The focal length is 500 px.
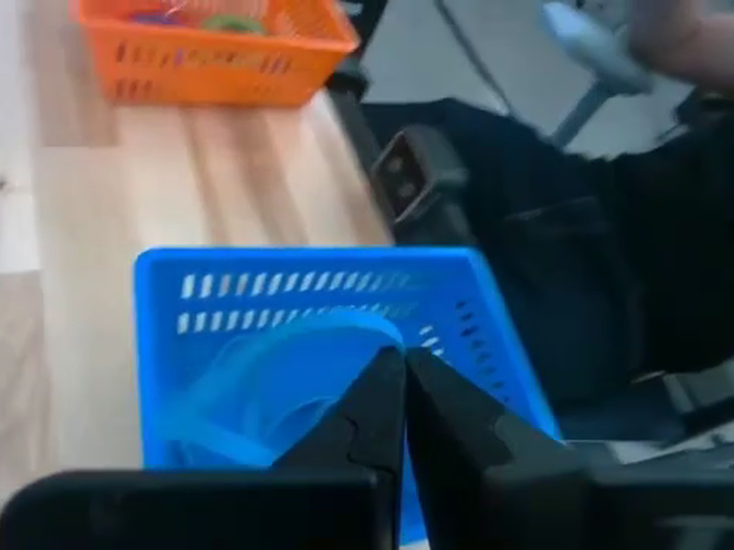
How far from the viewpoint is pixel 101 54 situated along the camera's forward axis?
24.6 cm

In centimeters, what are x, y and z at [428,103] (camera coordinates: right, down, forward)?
(9.1, -25.2, 72.9)

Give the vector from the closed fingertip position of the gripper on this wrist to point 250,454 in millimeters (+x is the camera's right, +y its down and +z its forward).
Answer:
(-56, 53, 90)

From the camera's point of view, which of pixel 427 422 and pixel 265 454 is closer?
pixel 427 422

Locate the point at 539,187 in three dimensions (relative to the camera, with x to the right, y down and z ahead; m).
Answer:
(0.236, -0.121, 0.683)

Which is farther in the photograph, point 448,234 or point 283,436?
point 448,234

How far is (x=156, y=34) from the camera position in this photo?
24.4 centimetres

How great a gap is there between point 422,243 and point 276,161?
4.10 inches

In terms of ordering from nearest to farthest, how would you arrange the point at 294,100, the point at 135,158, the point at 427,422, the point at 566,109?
the point at 427,422, the point at 135,158, the point at 294,100, the point at 566,109

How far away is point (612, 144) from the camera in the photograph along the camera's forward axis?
2381 millimetres

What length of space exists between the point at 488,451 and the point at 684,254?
0.641 meters

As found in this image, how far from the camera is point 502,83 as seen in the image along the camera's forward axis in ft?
7.489

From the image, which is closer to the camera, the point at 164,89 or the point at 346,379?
the point at 346,379

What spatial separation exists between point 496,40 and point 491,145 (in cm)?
211.4

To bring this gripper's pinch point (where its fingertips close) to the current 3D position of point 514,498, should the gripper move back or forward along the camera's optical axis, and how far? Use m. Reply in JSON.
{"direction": "back", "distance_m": 0.060}

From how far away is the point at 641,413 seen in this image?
0.677 metres

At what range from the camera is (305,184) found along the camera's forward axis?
0.306 m

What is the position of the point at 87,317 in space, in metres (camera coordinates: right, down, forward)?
(-0.121, 0.018, 0.212)

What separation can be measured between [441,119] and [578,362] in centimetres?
38.0

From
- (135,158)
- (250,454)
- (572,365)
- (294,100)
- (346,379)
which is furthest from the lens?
(572,365)

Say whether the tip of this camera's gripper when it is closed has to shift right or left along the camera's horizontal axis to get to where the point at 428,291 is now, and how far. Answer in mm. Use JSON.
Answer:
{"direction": "right", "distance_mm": 22}

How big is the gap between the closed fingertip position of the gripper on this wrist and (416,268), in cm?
12.6

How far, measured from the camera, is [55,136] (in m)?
0.255

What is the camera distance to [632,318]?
613 millimetres

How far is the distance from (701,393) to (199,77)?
2.699ft

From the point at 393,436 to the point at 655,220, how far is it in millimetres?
666

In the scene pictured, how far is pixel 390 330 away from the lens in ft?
0.785
